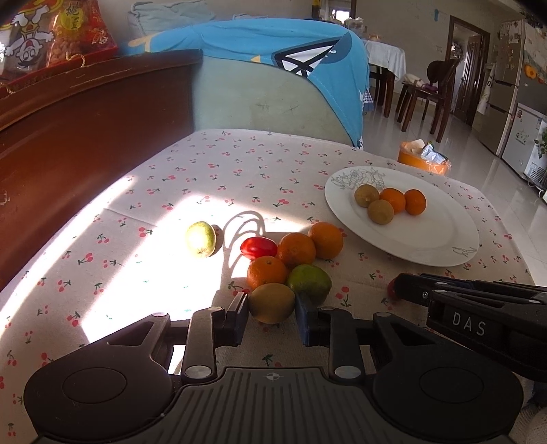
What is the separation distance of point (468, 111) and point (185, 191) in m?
5.143

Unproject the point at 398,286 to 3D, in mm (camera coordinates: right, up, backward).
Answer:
(89, -35, -166)

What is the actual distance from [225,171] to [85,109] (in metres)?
0.213

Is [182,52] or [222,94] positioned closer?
[182,52]

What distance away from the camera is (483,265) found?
0.227 metres

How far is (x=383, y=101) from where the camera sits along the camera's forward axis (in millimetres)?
2476

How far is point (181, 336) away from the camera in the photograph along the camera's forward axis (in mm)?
89

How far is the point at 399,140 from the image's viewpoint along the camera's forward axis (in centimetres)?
164.2

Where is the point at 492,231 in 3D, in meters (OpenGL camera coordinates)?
(0.325, 0.009, -0.280)

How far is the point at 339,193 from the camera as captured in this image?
0.295 metres

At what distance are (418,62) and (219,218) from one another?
15.844 feet

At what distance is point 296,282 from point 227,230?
0.100 meters

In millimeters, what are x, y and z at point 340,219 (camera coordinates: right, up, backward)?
(66, 18, -250)

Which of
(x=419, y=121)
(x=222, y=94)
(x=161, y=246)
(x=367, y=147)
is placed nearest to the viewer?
(x=161, y=246)

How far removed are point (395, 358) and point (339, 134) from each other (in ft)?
1.393

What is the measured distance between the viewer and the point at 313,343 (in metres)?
0.099

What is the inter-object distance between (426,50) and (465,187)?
4639 millimetres

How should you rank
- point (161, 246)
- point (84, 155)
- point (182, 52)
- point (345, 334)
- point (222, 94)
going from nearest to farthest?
point (345, 334) < point (161, 246) < point (84, 155) < point (182, 52) < point (222, 94)

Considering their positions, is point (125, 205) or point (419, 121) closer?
point (125, 205)

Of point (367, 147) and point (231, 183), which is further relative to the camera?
point (367, 147)

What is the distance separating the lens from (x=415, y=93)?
1.670 m

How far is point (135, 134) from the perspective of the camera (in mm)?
323

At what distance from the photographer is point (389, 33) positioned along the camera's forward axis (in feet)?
9.838
